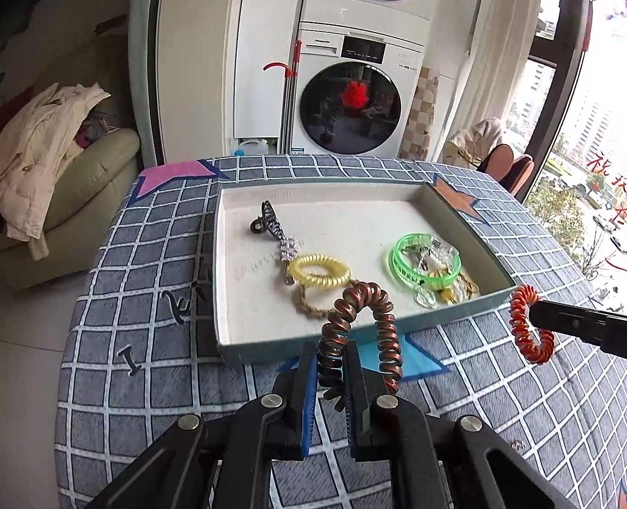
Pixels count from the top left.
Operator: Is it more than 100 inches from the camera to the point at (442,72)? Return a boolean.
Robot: false
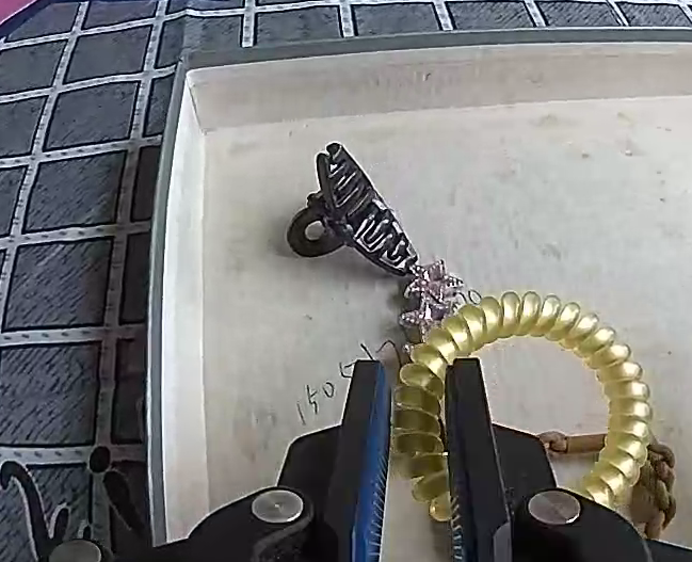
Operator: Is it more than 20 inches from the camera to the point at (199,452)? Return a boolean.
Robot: false
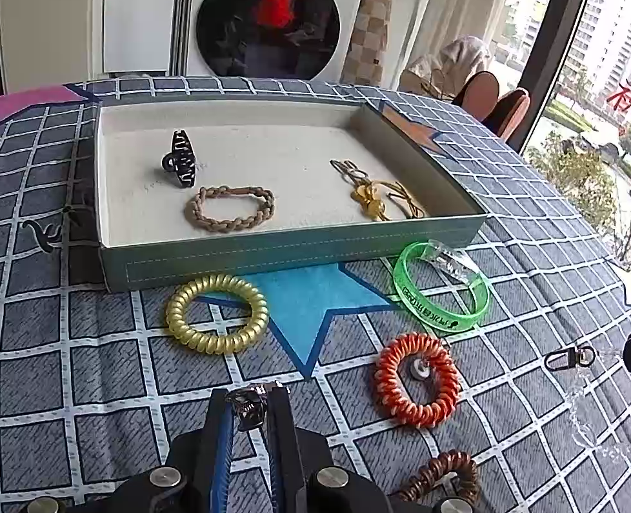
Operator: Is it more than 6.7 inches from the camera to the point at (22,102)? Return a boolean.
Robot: true
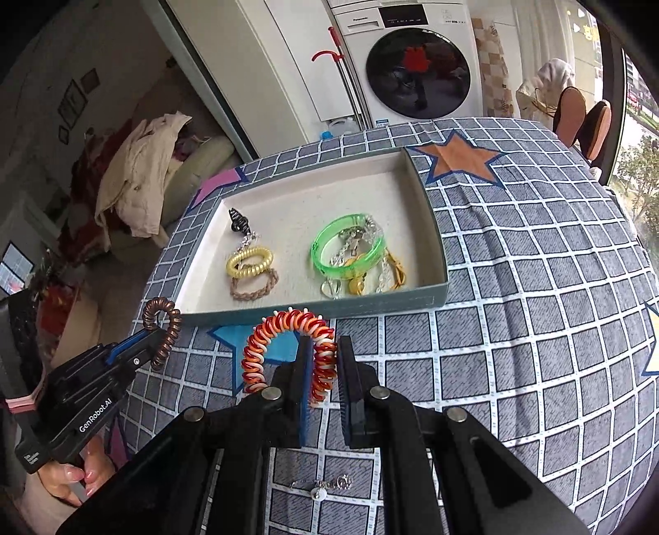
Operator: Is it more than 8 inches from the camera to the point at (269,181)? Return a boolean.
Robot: true
